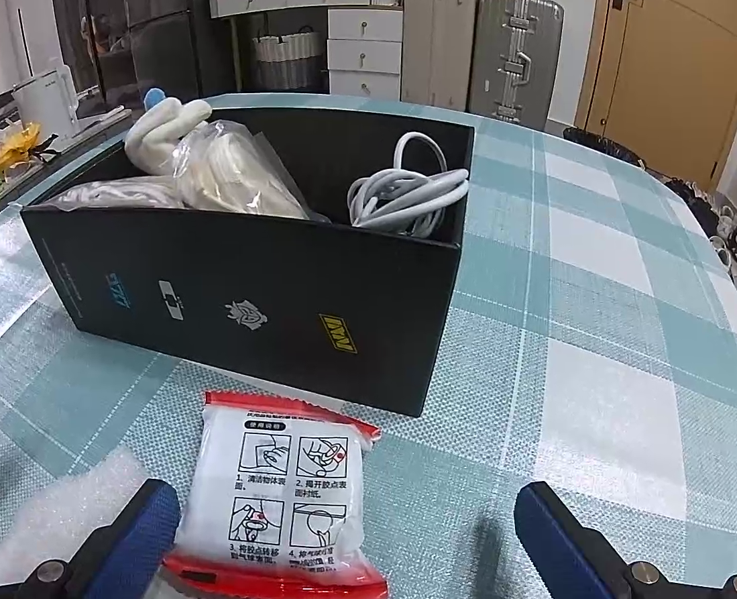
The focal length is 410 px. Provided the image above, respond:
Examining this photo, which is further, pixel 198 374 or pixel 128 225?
pixel 198 374

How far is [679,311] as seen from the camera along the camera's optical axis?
21.1 cm

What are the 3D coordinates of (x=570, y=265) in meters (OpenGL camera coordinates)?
(0.124, 0.025, -0.234)

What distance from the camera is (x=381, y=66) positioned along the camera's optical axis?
1666mm

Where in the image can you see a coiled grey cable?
(408, 196)

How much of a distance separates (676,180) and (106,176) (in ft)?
6.814

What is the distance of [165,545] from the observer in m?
0.086

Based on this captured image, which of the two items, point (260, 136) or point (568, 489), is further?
point (260, 136)

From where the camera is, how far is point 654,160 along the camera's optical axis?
1.818 m

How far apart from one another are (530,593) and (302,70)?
7.043 feet

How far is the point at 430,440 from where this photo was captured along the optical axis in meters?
0.140

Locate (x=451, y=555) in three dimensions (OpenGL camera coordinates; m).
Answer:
(0.027, -0.078, -0.108)

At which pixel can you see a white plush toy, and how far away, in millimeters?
(159,129), 171 millimeters

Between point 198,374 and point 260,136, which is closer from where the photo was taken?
point 198,374

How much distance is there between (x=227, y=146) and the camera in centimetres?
14.3

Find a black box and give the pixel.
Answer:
(260,296)

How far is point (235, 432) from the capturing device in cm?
11.1

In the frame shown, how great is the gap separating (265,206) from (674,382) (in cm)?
20.8

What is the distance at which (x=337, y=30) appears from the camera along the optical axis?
160.3 cm

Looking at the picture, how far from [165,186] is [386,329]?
0.101m
